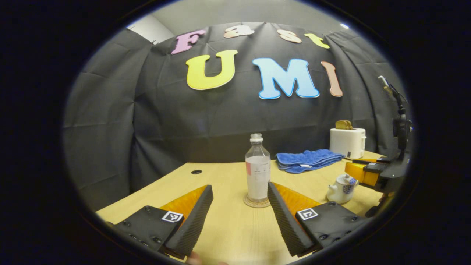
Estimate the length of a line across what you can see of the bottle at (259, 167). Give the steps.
Actual span ≈ 5.9 cm
Opposite edges: (246, 167), (270, 167)
Span in pixels = 270 - 246 = 24 px
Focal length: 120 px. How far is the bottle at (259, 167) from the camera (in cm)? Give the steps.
Depth = focal length · actual span / span in pixels = 120 · 5.9 / 24 = 29.5 cm
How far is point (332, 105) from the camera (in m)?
0.51
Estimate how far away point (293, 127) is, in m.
0.56
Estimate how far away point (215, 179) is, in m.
0.45
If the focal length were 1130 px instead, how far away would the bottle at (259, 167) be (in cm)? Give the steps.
Depth = focal length · actual span / span in pixels = 1130 · 5.9 / 24 = 277.8 cm
